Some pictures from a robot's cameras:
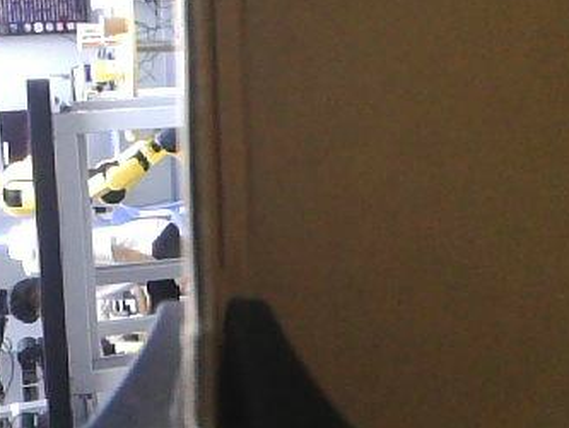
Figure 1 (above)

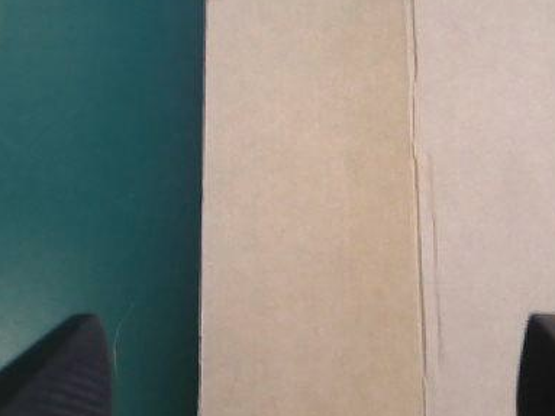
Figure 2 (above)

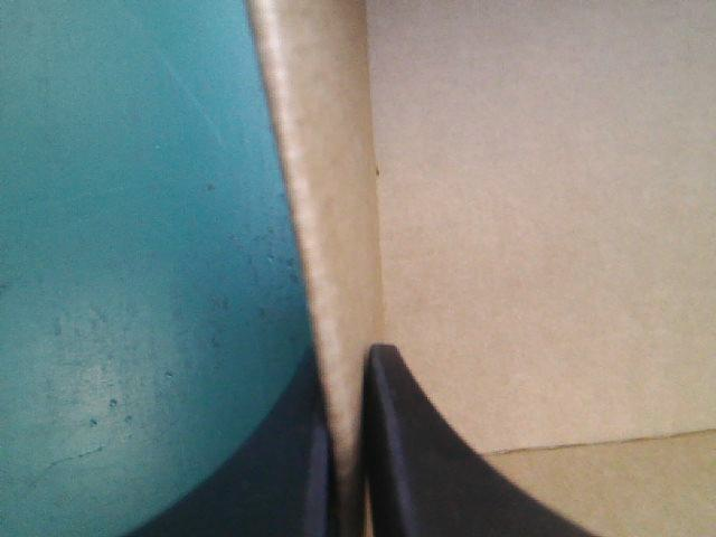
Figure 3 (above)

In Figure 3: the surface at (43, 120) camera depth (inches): 10.7
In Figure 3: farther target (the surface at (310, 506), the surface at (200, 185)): surface at (200, 185)
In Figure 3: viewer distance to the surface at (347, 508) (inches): 3.8
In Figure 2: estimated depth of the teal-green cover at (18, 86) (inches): 12.5
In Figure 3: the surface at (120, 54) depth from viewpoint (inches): 10.8
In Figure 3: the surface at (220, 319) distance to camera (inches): 10.7
